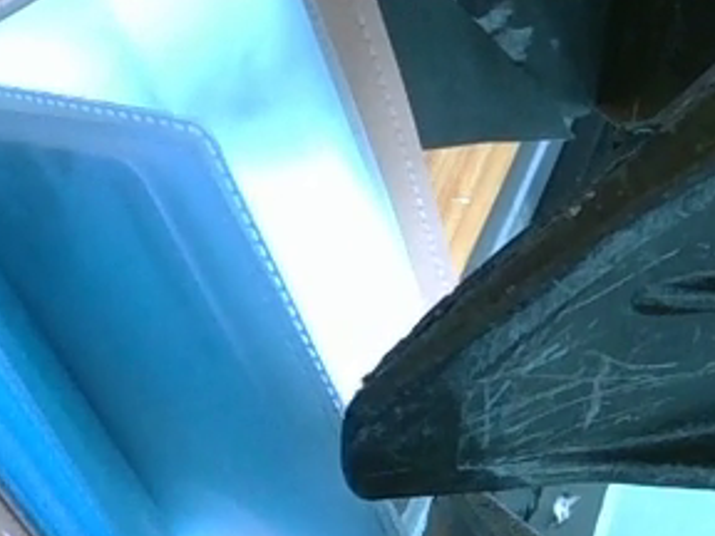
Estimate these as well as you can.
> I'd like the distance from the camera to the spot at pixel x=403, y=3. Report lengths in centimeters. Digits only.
17.9
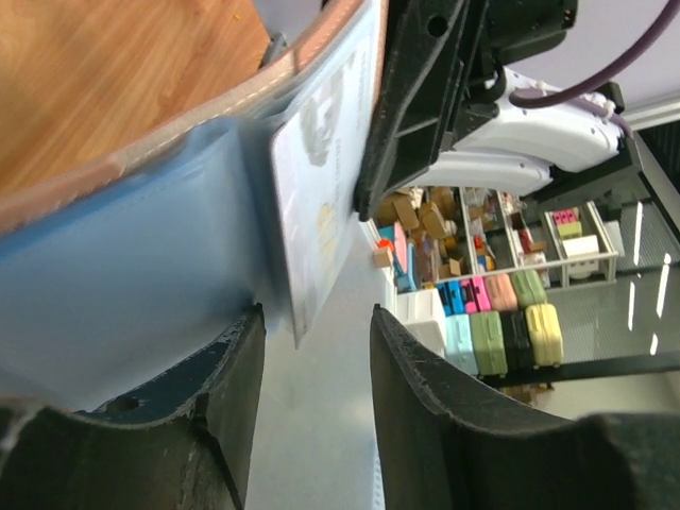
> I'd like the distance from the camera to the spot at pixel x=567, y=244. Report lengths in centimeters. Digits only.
450.7
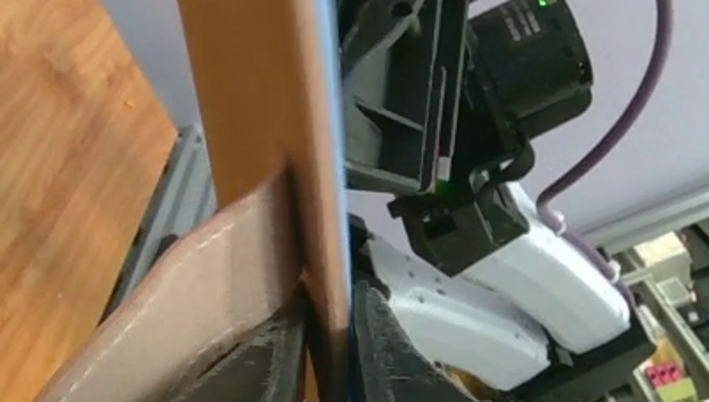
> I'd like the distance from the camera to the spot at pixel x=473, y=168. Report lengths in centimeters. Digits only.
40.2
